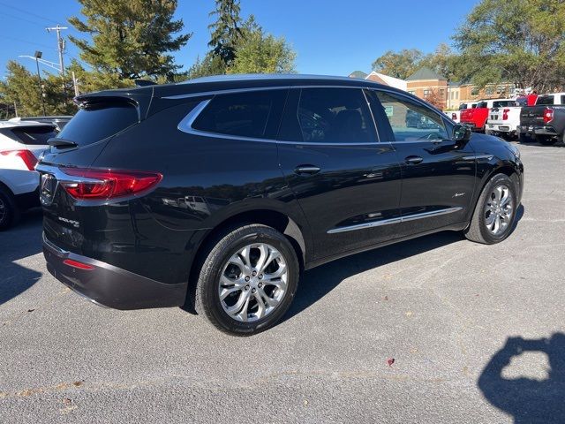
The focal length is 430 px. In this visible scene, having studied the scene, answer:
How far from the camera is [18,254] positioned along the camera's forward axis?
5242 mm

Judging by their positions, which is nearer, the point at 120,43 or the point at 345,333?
the point at 345,333

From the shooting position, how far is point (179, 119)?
2.90 meters

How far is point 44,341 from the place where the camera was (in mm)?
3203

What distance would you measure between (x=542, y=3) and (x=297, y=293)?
134 feet

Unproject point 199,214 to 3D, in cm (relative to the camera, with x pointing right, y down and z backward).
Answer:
(-54, 1, -282)

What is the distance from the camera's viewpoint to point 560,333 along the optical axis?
312 cm

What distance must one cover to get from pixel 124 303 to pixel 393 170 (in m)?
2.47

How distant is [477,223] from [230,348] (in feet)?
10.7

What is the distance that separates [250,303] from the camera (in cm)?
322

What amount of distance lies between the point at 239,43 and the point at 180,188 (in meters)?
45.9

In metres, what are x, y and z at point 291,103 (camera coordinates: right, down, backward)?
(0.07, -0.86, -3.42)

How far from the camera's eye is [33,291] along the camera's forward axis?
4.12 m

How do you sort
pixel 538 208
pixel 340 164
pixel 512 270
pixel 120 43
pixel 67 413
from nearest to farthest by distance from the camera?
pixel 67 413, pixel 340 164, pixel 512 270, pixel 538 208, pixel 120 43

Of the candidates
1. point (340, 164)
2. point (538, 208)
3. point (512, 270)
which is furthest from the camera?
point (538, 208)

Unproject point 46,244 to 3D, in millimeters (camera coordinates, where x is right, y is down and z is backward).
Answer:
(-1764, 241, -3219)

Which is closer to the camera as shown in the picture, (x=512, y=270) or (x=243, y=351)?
(x=243, y=351)

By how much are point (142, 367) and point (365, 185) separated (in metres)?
2.21

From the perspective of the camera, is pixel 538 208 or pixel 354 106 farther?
pixel 538 208

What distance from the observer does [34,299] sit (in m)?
3.92

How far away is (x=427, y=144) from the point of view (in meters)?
4.23

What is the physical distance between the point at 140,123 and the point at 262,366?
1787mm

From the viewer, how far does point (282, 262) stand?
329 cm
